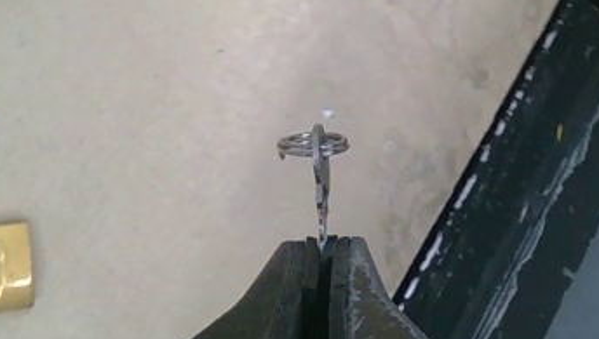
As for the point at (538, 127) and the point at (262, 129), the farther away is the point at (538, 127).
Seen from the camera, the point at (230, 160) lies at a depth of 0.374 m.
Comparing how far the point at (481, 312) and the point at (26, 25) are from the camera, the farther is the point at (481, 312).
